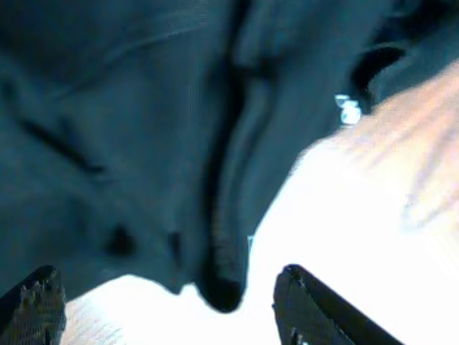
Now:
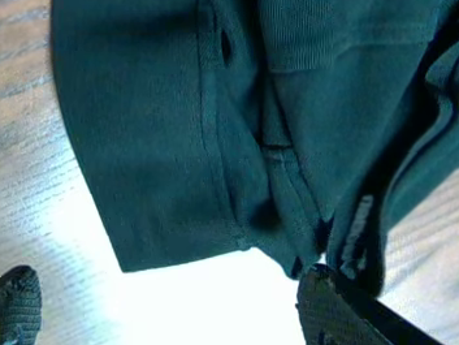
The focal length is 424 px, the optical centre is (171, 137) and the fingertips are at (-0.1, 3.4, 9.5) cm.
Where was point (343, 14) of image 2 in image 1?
[92, 22]
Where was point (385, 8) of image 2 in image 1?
[140, 4]
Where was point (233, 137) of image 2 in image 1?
[53, 168]
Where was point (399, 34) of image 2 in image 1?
[168, 26]
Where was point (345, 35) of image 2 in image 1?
[108, 42]
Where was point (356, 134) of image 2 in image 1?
[165, 139]
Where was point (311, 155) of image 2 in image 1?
[124, 172]
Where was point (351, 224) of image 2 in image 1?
[212, 228]
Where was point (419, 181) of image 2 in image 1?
[266, 168]
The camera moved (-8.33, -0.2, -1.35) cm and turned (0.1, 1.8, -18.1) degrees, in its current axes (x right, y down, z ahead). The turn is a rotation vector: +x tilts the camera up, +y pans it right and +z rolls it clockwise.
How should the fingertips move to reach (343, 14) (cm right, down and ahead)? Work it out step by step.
In image 1: (92, 22)
Lens distortion: small
Corrected for the turn = (92, 22) rotated by (-0.1, -1.8, 18.1) degrees = (118, 1)
Parallax in x = 118 - 343 = -225 px
Pixels from centre = 118 - 171 = -53 px
Depth = (focal length * move right - pixels from centre * move ahead) / parallax = (424 * (-8.33) - (-53) * (-1.35)) / (-225) = (-3531.92 - 71.55) / (-225) = -3603.47 / (-225) = 16.0 cm
Right of the camera = (x - centre x) * depth / focal length = (343 - 171) * 16.0 / 424 = 6.5 cm
Down from the camera = (y - centre y) * depth / focal length = (14 - 137) * 16.0 / 424 = -4.6 cm
From the fingertips = (right, down, depth) - fingertips = (6.5, -4.6, 16.0) - (-0.1, 3.4, 9.5) = (6.6, -8.0, 6.5) cm
If I closed now, would that point be between the fingertips? no
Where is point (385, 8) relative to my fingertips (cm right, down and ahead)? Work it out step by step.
In image 1: (140, 4)
Lens distortion: small
Corrected for the turn = (140, 4) rotated by (-0.1, -1.8, 18.1) degrees = (170, 0)
Parallax in x = 170 - 385 = -215 px
Pixels from centre = 170 - 171 = -1 px
Depth = (focal length * move right - pixels from centre * move ahead) / parallax = (424 * (-8.33) - (-1) * (-1.35)) / (-215) = (-3531.92 - 1.35) / (-215) = -3533.27 / (-215) = 16.4 cm
Right of the camera = (x - centre x) * depth / focal length = (385 - 171) * 16.4 / 424 = 8.3 cm
Down from the camera = (y - centre y) * depth / focal length = (8 - 137) * 16.4 / 424 = -5.0 cm
From the fingertips = (right, down, depth) - fingertips = (8.3, -5.0, 16.4) - (-0.1, 3.4, 9.5) = (8.4, -8.4, 6.9) cm
If I closed now, would that point be between the fingertips? no
